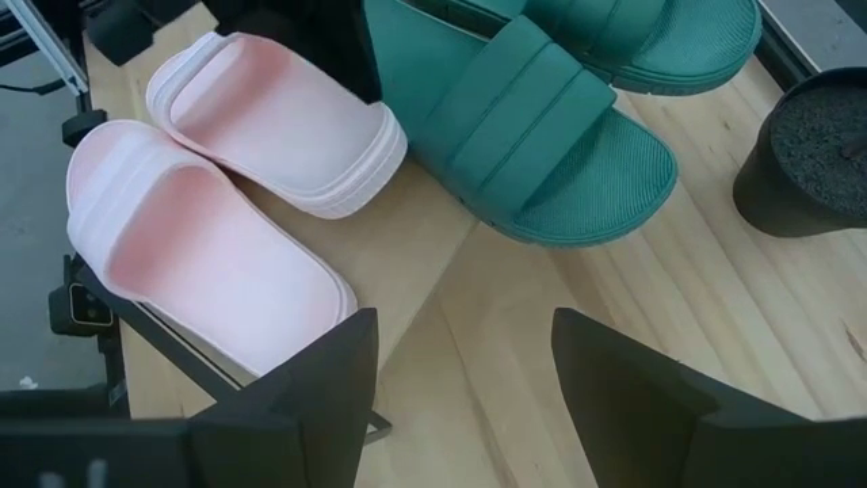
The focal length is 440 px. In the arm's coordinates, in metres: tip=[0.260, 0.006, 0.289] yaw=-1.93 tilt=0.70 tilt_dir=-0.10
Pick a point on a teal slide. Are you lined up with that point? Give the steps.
Teal slide: pixel (527, 115)
Spot straight below the gripper: (514, 370)
Offset right in the picture ≈ 0.021 m
Offset up in the picture ≈ 0.125 m
Picture right, in the arm's axes = (cos(yaw), sin(yaw)) = (cos(-1.93), sin(-1.93)) = (-0.352, -0.936)
Picture up, in the arm's axes = (-sin(yaw), cos(yaw)) = (0.936, -0.352)
Move = offset right · picture right + offset up · picture up = 0.021 · (-0.352, -0.936) + 0.125 · (0.936, -0.352) = (0.110, -0.064) m
New position = tip + move = (0.260, 0.006) + (0.110, -0.064) = (0.370, -0.058) m
Length of the move = √(0.110² + (-0.064)²) = 0.127 m
Lined up (within 0.02 m)? 0.127 ≥ 0.02, so no
